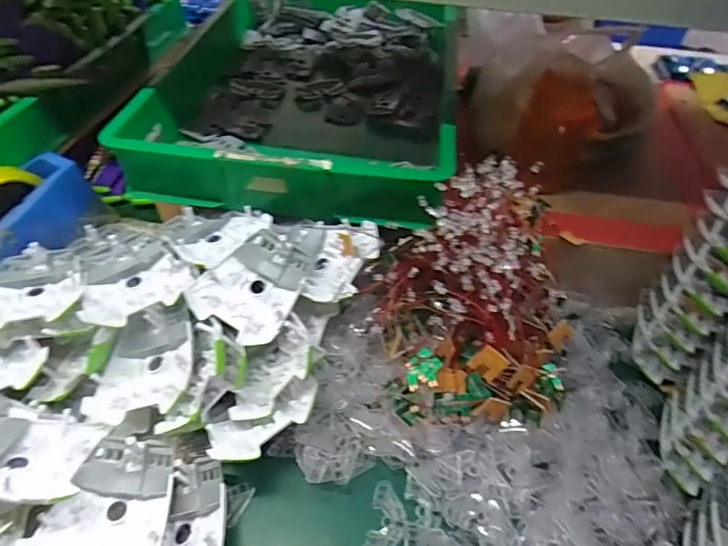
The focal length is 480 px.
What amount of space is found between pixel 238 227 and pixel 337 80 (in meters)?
0.327

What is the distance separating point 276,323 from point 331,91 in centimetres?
41.4

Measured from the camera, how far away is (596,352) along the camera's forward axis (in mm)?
515

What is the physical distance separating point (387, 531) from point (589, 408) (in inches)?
8.82

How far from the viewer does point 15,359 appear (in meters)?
0.467

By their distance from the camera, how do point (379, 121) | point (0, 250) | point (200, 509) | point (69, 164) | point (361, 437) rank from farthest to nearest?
point (379, 121) > point (69, 164) > point (0, 250) > point (361, 437) > point (200, 509)

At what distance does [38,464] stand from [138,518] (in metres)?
0.096

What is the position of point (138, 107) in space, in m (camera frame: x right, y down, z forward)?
(-0.250, -0.183, 0.527)

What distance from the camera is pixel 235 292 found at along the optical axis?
47.0 centimetres

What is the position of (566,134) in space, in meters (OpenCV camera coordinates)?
(0.230, -0.157, 0.539)

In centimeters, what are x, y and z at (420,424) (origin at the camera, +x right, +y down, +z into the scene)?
(5.1, 13.7, 43.0)

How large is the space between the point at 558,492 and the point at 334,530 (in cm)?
19.9

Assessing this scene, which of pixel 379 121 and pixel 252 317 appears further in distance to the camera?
pixel 379 121

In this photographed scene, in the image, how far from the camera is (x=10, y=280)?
490 mm

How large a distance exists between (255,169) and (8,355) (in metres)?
0.301

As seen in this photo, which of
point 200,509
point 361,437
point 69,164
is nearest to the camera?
point 200,509

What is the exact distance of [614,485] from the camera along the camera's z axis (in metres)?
0.415

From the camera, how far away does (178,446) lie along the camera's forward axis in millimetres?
431

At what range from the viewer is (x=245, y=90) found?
695mm

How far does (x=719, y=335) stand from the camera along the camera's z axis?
44.5cm

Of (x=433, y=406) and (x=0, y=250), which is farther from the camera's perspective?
(x=0, y=250)

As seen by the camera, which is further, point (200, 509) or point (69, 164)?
point (69, 164)

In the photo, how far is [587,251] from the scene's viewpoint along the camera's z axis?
524 millimetres
